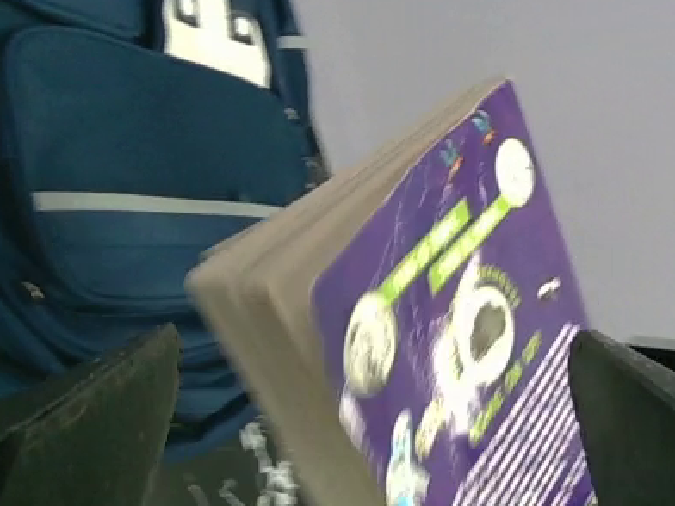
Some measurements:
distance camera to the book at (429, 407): 170 mm
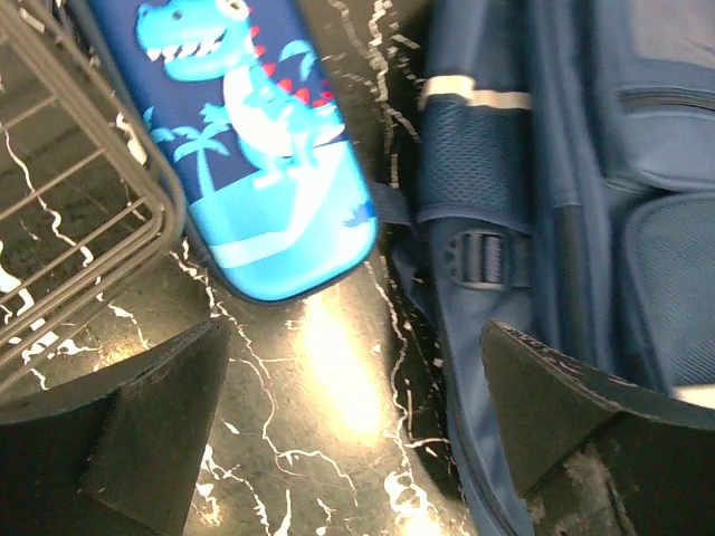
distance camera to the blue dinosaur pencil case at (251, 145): 215 mm
